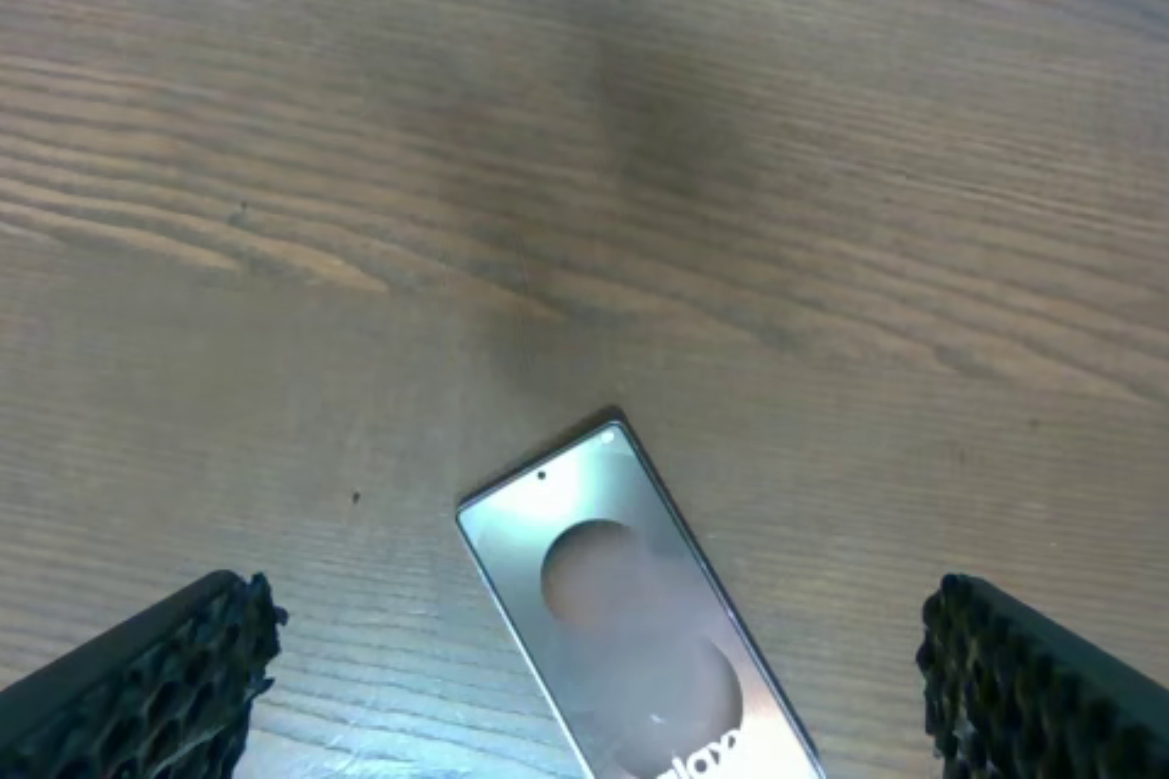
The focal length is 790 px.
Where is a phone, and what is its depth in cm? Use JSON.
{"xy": [673, 709], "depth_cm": 30.9}
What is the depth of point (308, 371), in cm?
32.3
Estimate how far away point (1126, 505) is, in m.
0.345
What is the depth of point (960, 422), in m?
0.346
